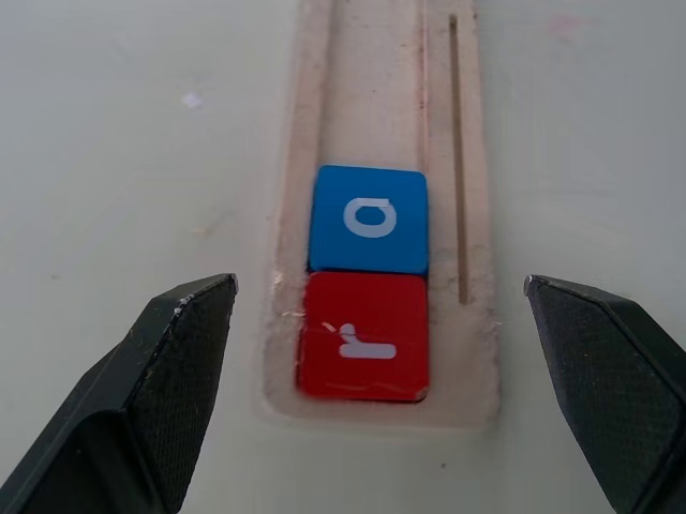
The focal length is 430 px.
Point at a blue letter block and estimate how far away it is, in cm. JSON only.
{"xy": [370, 211], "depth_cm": 11.7}
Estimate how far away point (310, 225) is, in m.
0.118
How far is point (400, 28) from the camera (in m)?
0.150
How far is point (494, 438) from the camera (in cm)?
10.0
